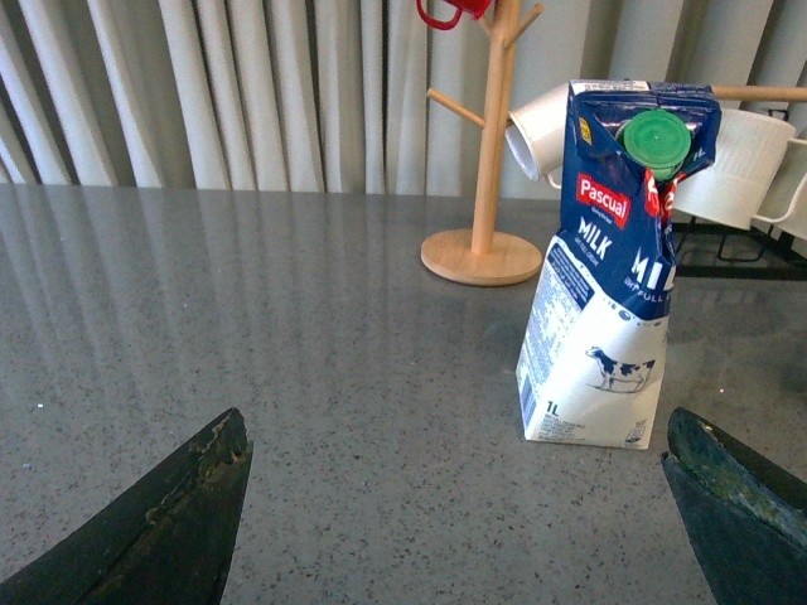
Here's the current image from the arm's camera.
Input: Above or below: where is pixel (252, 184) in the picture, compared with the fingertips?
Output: above
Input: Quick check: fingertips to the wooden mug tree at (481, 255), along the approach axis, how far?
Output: 15.9 inches
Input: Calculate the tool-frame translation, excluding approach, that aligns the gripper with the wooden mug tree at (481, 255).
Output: 2.9 inches to the right, 5.6 inches down
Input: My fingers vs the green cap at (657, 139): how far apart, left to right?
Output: 4.3 inches to the right
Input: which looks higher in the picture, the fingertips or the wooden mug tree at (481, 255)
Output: the wooden mug tree at (481, 255)
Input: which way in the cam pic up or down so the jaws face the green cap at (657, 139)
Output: up
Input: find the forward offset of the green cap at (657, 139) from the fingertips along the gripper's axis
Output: 6.3 inches
